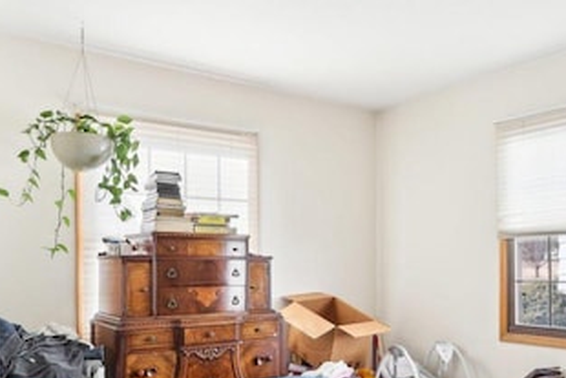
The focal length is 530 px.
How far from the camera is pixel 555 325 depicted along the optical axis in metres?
3.34

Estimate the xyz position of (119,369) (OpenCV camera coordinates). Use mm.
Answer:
(-854, 961, 2814)

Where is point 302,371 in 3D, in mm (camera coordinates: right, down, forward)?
(140, 1289, 3635)

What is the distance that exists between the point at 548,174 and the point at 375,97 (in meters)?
1.57

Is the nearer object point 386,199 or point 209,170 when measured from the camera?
point 209,170

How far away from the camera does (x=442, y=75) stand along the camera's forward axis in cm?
390

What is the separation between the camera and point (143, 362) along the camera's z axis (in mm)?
2873

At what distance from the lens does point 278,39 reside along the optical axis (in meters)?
3.34

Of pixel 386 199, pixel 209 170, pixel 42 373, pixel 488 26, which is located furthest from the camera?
pixel 386 199

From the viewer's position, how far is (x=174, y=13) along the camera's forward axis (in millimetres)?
3048

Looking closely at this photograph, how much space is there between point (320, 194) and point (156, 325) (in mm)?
1906

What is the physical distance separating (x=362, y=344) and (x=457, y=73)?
6.85 ft

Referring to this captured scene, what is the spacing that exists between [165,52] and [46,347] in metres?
1.90

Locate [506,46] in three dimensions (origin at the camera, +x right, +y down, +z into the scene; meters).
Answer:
(1.40, -0.87, 3.36)

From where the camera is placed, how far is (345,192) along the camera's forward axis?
4.55 meters

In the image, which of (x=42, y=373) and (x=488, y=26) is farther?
(x=488, y=26)

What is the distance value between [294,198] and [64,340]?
2051 mm

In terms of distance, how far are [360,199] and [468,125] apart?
1129 mm

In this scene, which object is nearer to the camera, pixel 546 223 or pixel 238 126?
pixel 546 223

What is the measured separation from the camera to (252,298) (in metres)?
3.40

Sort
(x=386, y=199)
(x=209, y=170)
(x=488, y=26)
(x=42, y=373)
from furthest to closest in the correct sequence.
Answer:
(x=386, y=199), (x=209, y=170), (x=488, y=26), (x=42, y=373)

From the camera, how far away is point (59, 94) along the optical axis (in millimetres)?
3476

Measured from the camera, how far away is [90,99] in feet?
11.7
